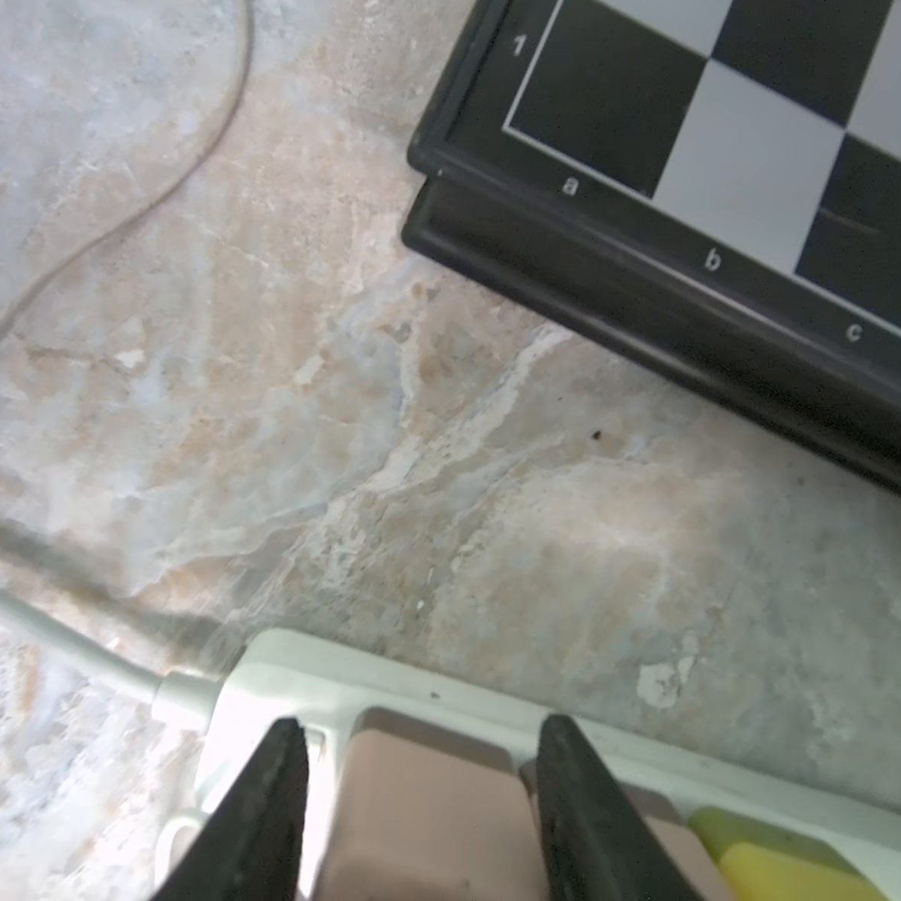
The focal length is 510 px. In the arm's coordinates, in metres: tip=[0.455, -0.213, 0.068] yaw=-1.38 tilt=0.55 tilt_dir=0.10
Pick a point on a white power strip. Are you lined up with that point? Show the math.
White power strip: at (314, 681)
Where the gripper would land: (409, 659)
Gap right in the image: about -0.023 m
Gap up in the image: about 0.000 m
Image right, in the arm's axes = (cos(yaw), sin(yaw)) = (cos(-1.38), sin(-1.38)) = (0.190, -0.982)
Image up, in the arm's axes = (-sin(yaw), cos(yaw)) = (0.982, 0.190)
Move = gap right * image right + gap up * image up = -0.023 * (0.190, -0.982) + 0.000 * (0.982, 0.190) = (-0.004, 0.023) m
New position = tip + move = (0.455, -0.213) + (-0.004, 0.023) = (0.451, -0.190) m
Length of the move = sqrt((-0.004)^2 + 0.023^2) = 0.023 m
Lined up (within 0.02 m)? 0.023 >= 0.02, so no
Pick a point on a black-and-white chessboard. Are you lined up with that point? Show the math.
Black-and-white chessboard: at (890, 157)
Where the gripper would land: (409, 659)
Gap right in the image: about 0.118 m
Gap up in the image: about 0.121 m
Image right, in the arm's axes = (cos(yaw), sin(yaw)) = (cos(-1.38), sin(-1.38)) = (0.190, -0.982)
Image up, in the arm's axes = (-sin(yaw), cos(yaw)) = (0.982, 0.190)
Move = gap right * image right + gap up * image up = 0.118 * (0.190, -0.982) + 0.121 * (0.982, 0.190) = (0.141, -0.093) m
New position = tip + move = (0.455, -0.213) + (0.141, -0.093) = (0.596, -0.306) m
Length of the move = sqrt(0.141^2 + (-0.093)^2) = 0.169 m
Lined up (within 0.02 m)? 0.169 >= 0.02, so no
